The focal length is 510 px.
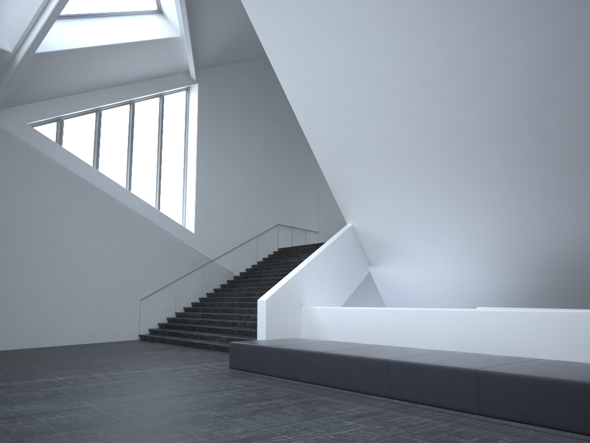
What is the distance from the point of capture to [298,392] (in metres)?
7.05

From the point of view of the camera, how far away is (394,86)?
10731 mm

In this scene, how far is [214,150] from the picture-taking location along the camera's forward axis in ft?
66.4

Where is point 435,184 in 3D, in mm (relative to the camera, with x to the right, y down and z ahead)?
(3403, -898, 12344)

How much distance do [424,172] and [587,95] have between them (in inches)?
177

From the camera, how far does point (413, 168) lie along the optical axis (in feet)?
40.8

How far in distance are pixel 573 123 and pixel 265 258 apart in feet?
49.2

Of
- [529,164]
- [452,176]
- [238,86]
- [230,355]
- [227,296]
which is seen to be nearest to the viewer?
[230,355]

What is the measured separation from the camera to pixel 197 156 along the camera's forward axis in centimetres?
1948

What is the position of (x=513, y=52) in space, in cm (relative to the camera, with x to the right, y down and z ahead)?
(359, -277, 839)

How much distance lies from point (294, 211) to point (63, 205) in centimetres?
1179

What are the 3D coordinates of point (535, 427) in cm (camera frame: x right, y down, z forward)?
(217, 186, 461)

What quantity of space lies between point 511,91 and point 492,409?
6.07 meters

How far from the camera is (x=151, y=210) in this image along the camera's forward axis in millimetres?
17414

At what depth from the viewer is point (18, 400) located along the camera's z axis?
657cm

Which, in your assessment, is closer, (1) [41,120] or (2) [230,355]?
(2) [230,355]

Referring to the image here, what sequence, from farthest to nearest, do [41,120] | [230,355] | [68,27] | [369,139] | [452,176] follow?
[41,120]
[68,27]
[369,139]
[452,176]
[230,355]

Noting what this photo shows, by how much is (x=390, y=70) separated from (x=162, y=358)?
7823 millimetres

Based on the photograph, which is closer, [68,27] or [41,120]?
[68,27]

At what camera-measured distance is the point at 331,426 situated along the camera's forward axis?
5155 millimetres

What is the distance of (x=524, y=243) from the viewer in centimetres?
1188

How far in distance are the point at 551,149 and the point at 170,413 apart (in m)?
7.90

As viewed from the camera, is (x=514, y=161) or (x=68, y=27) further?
(x=68, y=27)
